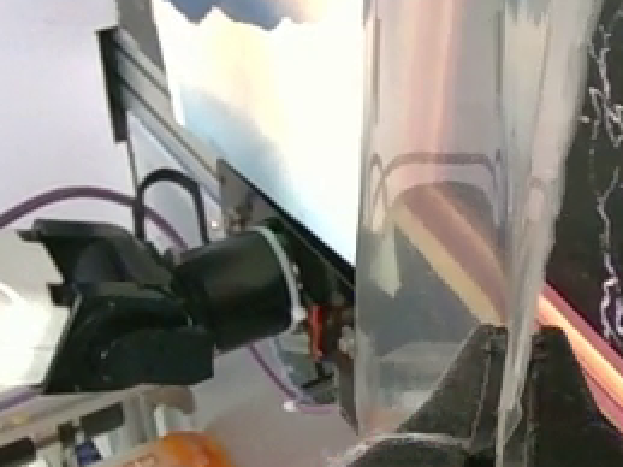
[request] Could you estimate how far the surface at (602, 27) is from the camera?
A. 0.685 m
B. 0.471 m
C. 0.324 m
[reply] C. 0.324 m
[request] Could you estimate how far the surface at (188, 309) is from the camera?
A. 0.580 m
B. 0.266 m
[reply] A. 0.580 m
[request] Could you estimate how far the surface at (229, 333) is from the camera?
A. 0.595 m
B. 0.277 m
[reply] A. 0.595 m
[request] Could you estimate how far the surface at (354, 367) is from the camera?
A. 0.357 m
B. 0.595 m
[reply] B. 0.595 m
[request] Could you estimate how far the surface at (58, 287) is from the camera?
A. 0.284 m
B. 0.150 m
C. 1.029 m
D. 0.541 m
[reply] D. 0.541 m
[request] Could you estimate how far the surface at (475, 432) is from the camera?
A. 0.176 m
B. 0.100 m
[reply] B. 0.100 m
